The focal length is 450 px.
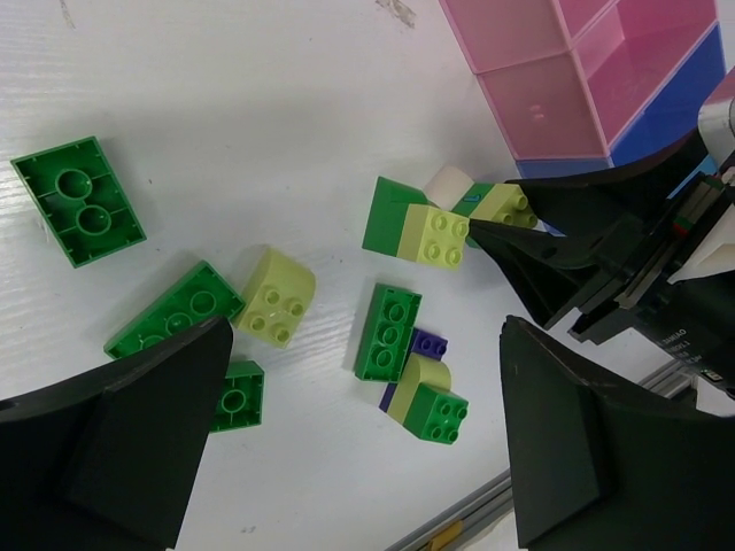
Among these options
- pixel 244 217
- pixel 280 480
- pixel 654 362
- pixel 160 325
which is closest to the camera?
pixel 160 325

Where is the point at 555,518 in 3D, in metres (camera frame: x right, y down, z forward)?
(0.037, 0.047, 0.088)

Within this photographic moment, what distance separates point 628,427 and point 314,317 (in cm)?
22.6

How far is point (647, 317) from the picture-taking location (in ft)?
0.626

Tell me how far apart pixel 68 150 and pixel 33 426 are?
15.9cm

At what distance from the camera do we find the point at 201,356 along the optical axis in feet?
0.412

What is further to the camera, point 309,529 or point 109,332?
point 309,529

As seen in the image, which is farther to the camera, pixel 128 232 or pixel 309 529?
pixel 309 529

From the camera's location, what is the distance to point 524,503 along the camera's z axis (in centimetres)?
10.7

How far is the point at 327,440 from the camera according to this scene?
30.4 centimetres

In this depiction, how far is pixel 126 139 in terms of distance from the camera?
210 millimetres

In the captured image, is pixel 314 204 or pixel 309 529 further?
pixel 309 529

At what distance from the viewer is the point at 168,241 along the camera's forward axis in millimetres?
228

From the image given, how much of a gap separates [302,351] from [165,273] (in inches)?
3.70

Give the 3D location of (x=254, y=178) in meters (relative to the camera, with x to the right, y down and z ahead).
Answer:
(-0.062, -0.055, 0.245)

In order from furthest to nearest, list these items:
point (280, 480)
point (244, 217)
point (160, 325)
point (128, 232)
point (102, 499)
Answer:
point (280, 480) → point (244, 217) → point (160, 325) → point (128, 232) → point (102, 499)

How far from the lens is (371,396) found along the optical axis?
317 millimetres

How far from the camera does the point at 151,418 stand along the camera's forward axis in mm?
97

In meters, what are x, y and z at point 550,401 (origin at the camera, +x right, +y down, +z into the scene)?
(0.040, 0.026, 0.097)

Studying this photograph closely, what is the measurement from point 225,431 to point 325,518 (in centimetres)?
12.6

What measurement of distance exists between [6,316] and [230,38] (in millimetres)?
168

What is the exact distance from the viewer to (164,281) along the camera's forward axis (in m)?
0.231

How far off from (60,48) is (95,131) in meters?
0.035
